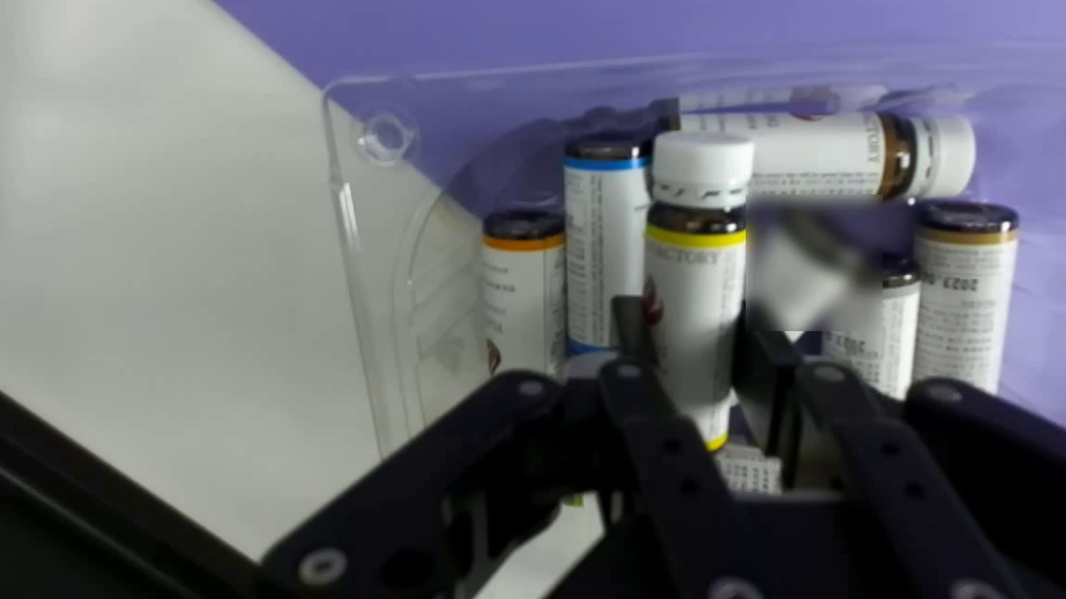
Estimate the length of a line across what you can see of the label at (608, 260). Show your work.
Real size ≈ 5.0 cm
Endpoints: (606, 161), (610, 345)
Size in pixels = √((610 - 606)² + (345 - 161)²) = 184 px
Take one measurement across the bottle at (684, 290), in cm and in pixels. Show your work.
Real size ≈ 2.2 cm
Endpoints: (644, 288), (742, 294)
Size in pixels = √((742 - 644)² + (294 - 288)²) = 98 px
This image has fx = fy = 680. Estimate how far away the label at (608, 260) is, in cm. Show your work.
Distance = focal length · real size / size in pixels = 680 · 5.0 / 184 = 18.5 cm
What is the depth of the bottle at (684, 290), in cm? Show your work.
Distance = focal length · real size / size in pixels = 680 · 2.2 / 98 = 15.3 cm
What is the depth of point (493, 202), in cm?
20.5
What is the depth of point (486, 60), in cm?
19.3
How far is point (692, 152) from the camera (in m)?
0.147
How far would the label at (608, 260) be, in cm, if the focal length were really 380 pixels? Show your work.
Distance = focal length · real size / size in pixels = 380 · 5.0 / 184 = 10.3 cm
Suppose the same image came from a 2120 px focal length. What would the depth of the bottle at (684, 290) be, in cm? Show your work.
Distance = focal length · real size / size in pixels = 2120 · 2.2 / 98 = 47.6 cm
